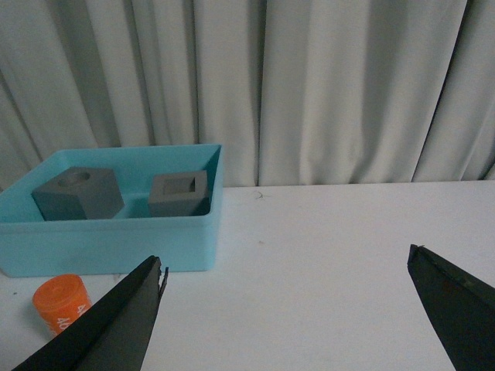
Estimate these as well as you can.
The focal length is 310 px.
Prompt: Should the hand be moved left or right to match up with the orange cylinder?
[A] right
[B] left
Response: B

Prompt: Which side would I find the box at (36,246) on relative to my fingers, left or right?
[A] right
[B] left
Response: B

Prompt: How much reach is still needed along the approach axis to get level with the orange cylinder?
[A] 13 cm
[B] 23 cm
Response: A

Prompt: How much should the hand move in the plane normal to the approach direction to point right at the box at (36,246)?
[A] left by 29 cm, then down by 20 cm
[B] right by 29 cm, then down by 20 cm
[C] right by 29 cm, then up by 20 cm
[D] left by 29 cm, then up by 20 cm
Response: A

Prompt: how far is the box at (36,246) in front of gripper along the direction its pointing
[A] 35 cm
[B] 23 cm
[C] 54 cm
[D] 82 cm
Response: B

